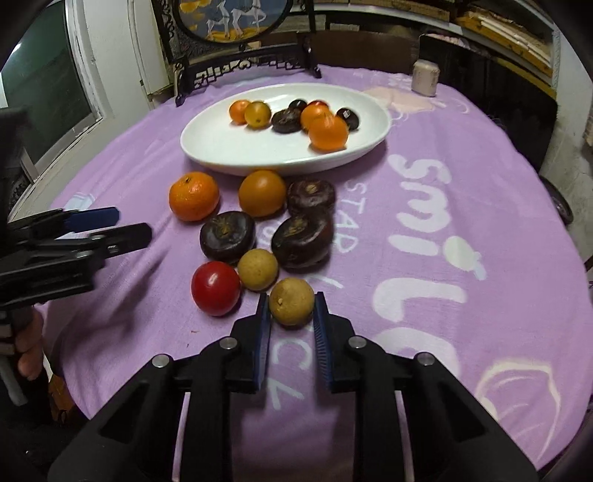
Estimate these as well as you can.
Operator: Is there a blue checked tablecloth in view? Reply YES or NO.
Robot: NO
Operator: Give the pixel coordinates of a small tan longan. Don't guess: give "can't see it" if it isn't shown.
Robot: (291, 301)
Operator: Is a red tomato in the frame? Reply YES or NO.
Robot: YES
